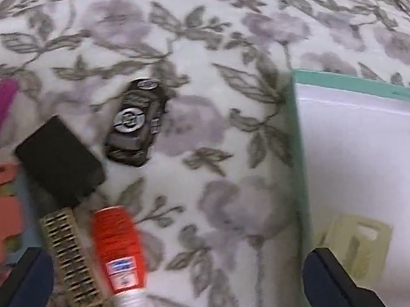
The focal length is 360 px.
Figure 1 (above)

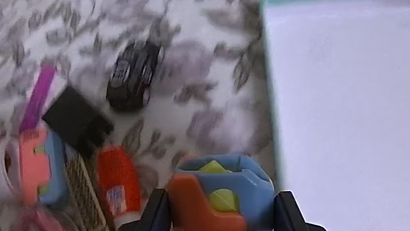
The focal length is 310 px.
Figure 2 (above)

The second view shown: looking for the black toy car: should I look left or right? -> Left
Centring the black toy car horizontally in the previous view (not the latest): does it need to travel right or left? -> Right
